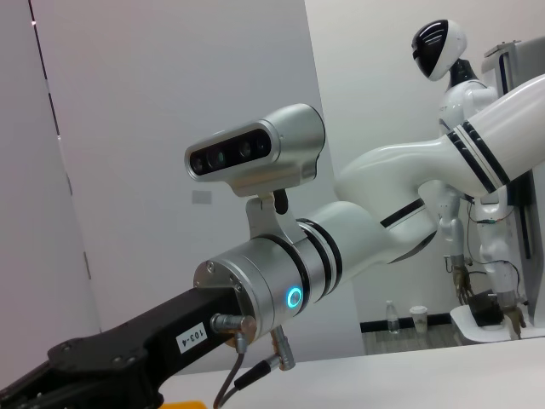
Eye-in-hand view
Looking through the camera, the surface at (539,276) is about 1.90 m away.
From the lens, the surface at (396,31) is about 2.51 m away.
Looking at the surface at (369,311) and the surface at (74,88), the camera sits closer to the surface at (74,88).
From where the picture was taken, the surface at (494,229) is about 1.78 m away.
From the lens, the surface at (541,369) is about 0.61 m away.
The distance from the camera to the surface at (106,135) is 0.79 m.
